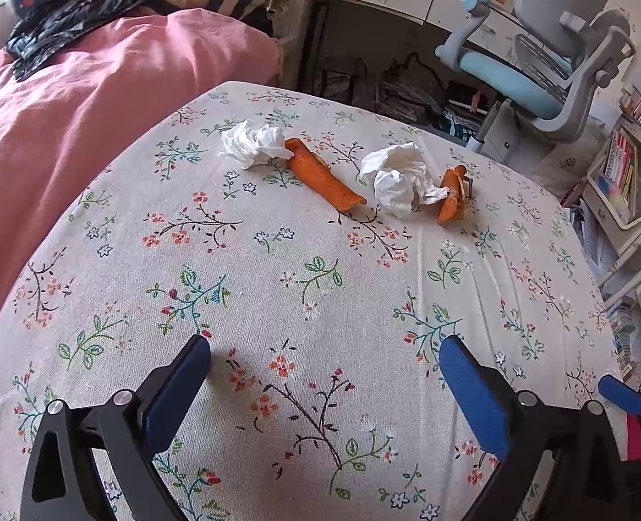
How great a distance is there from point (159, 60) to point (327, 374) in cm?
38.2

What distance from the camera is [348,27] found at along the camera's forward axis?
3.620 ft

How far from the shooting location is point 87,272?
11.7 cm

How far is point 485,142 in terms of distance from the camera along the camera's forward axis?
101.1 cm

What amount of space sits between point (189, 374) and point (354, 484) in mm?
81

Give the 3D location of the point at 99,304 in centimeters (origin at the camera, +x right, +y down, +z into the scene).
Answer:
(-11.2, 2.3, 11.0)

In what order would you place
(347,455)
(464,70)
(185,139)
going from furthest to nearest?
(464,70) → (185,139) → (347,455)

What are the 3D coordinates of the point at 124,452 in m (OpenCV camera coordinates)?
(-0.046, 0.045, 0.042)

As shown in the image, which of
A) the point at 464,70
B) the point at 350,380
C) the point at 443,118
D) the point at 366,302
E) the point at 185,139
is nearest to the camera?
the point at 350,380

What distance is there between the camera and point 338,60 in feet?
3.933

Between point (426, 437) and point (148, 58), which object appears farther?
point (148, 58)

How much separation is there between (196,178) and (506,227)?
266 mm

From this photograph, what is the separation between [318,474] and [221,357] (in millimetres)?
66

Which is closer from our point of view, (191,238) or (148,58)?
(191,238)

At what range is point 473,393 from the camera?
7.8cm

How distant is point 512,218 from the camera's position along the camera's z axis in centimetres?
23.6

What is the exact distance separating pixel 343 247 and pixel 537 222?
244 mm

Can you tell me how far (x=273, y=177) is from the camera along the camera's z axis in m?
0.194

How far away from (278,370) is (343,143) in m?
0.202

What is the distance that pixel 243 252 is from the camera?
0.497ft

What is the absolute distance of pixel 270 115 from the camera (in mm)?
248

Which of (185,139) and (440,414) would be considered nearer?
(440,414)

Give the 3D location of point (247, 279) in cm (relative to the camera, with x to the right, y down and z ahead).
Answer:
(-3.7, 1.0, 14.2)
